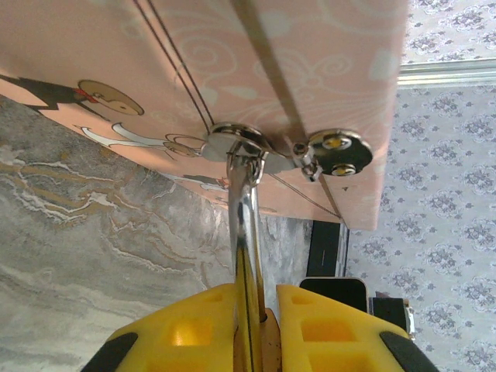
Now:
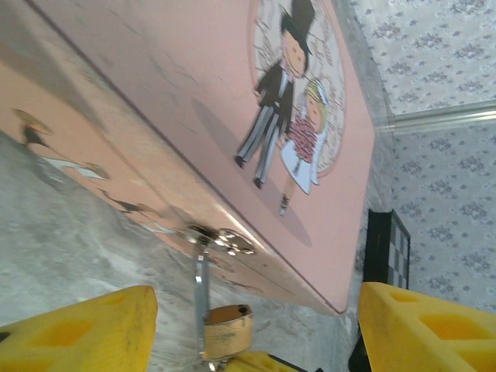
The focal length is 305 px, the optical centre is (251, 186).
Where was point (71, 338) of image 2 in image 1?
on the gripper
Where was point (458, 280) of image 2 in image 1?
[391, 244]
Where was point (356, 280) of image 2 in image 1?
[304, 250]
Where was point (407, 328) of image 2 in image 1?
on the gripper
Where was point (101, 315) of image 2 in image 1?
on the gripper
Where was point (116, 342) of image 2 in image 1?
on the gripper
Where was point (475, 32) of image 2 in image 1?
out of view
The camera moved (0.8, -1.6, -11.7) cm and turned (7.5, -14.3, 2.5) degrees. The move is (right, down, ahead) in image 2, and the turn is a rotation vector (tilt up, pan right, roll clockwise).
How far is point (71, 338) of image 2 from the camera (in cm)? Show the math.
In image 1: it moves with the camera, so can't triangulate
Estimated depth ≈ 7.2 cm
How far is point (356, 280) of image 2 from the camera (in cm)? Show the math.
In image 1: (304, 250)
Lens distortion: small
Corrected for the turn = (304, 250) rotated by (-7.5, 14.3, -2.5) degrees = (396, 296)
Parallax in x = 396 - 356 = 40 px
Pixels from centre = 396 - 251 = 145 px
Depth = (focal length · move right - pixels from centre · move ahead) / parallax = (305 · 0.8 - 145 · (-11.7)) / 40 = (244 - (-1696.5)) / 40 = 1940.5 / 40 = 48.5 cm
